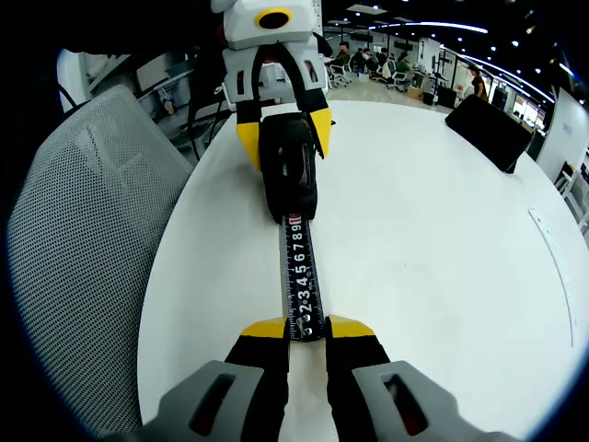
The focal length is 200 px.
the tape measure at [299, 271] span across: 0.025 m
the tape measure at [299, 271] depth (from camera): 0.139 m
